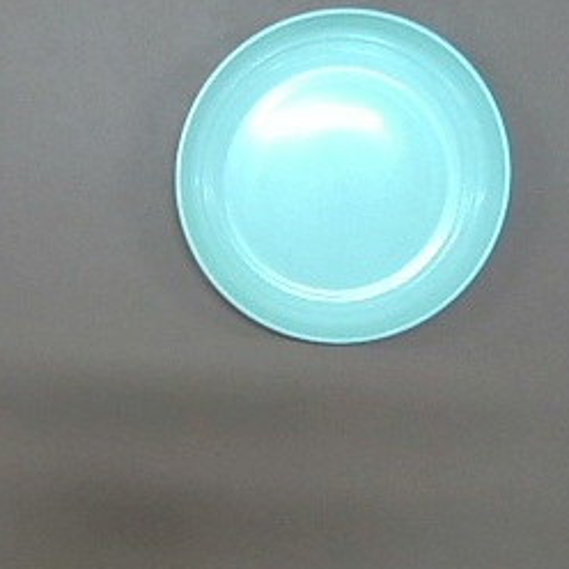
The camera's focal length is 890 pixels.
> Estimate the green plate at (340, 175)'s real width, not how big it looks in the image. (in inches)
7.8 in
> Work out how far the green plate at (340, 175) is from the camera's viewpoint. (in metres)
0.543 m
